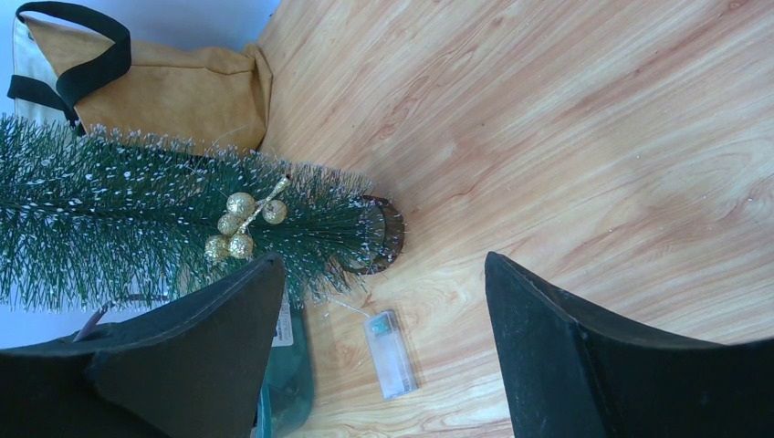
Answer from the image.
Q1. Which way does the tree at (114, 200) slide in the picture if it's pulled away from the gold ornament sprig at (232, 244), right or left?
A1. Left

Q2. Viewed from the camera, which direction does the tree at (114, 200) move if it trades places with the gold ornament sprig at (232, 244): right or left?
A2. Right

